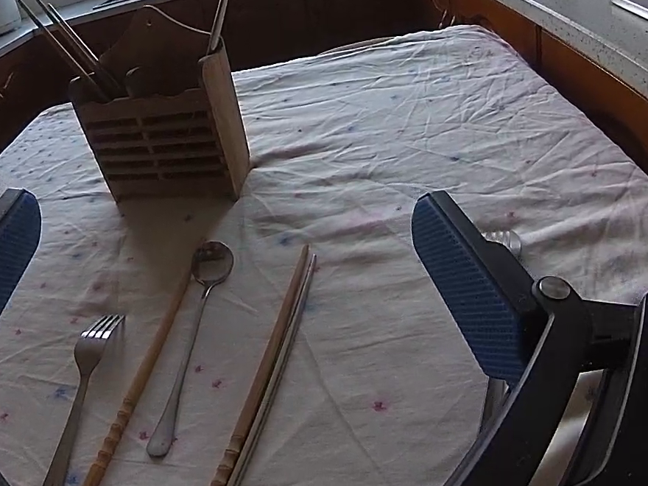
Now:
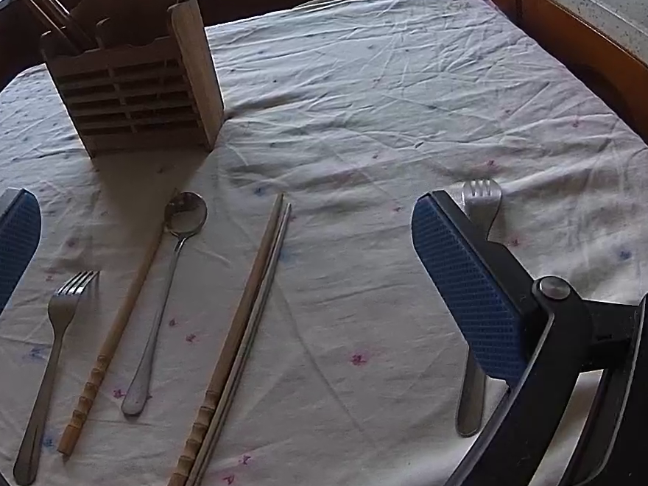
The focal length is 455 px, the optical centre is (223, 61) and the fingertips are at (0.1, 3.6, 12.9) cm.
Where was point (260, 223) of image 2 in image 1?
[285, 274]
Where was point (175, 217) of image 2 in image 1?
[202, 266]
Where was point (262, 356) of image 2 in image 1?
[286, 403]
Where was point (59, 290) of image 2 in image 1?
[85, 334]
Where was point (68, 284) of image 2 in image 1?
[94, 328]
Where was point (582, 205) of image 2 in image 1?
[598, 255]
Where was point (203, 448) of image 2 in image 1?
out of view
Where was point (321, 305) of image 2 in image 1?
[344, 354]
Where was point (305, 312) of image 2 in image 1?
[328, 361]
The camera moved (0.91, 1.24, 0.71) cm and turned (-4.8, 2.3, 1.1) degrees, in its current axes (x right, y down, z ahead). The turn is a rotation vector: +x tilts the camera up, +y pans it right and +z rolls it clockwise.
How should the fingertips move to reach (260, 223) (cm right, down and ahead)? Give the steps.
Same point in image 1: (285, 274)
Lens distortion: too large to triangulate
Depth by eye ≈ 31.2 cm
Right of the camera ≈ 2.6 cm
Down from the camera ≈ 11.7 cm
From the fingertips = (right, down, depth) - fingertips = (2.6, 11.7, 31.2) - (0.1, 3.6, 12.9) = (2.5, 8.1, 18.3) cm
Between the fingers? no
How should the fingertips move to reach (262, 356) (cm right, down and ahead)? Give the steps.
Same point in image 1: (286, 403)
Lens distortion: too large to triangulate
Depth by eye ≈ 21.0 cm
Right of the camera ≈ 2.1 cm
Down from the camera ≈ 16.1 cm
From the fingertips = (right, down, depth) - fingertips = (2.1, 16.1, 21.0) - (0.1, 3.6, 12.9) = (2.0, 12.5, 8.1) cm
Between the fingers? no
